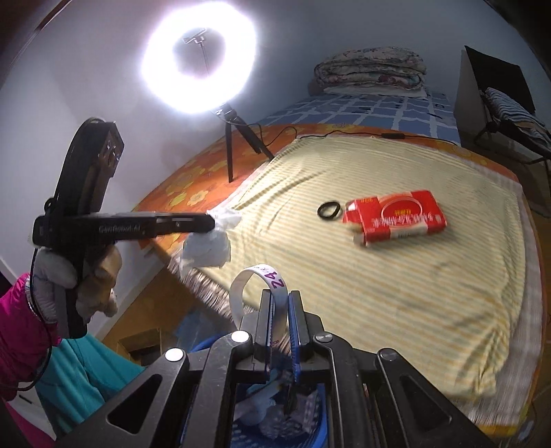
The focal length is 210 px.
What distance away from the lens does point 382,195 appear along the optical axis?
1.072 feet

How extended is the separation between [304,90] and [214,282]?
1.486 metres

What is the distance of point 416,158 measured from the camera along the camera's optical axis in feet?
1.211

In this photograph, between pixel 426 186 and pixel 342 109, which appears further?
pixel 342 109

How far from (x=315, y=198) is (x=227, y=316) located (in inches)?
9.71

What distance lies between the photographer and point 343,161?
427 millimetres

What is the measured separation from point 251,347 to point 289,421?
1.507 feet

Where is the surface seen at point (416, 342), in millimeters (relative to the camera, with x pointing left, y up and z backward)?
(-151, -112, -174)

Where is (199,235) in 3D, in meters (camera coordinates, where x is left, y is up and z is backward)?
(0.075, 0.003, -0.194)

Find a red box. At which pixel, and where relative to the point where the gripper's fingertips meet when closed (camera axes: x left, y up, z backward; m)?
[396,215], offset (-0.169, 0.070, -0.139)

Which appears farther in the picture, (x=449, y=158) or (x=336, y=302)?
(x=449, y=158)

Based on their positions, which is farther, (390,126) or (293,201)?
(390,126)

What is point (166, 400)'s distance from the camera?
0.041 m

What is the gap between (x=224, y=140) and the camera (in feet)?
2.851

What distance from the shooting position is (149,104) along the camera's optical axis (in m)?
0.622

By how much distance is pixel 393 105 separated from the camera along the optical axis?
30.74 inches

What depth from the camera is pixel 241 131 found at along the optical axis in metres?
0.503

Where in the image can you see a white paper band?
(256,286)

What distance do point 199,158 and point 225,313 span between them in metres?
0.744
